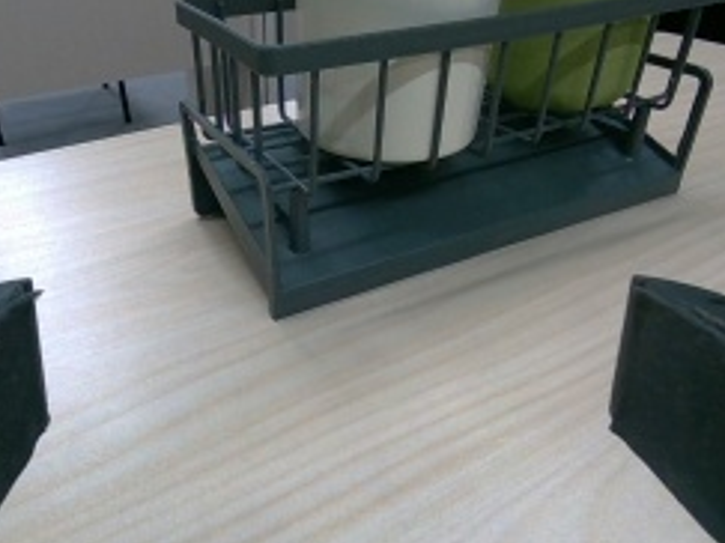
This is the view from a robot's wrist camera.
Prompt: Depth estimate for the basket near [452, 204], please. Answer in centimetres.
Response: 29.8 cm

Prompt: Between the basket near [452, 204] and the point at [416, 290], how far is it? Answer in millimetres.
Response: 48 mm

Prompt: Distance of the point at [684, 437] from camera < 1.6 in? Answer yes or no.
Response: no

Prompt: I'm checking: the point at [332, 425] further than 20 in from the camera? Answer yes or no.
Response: no

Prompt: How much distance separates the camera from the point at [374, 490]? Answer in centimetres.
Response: 19.0 cm

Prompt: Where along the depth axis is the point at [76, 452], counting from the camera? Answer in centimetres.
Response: 19.2 cm

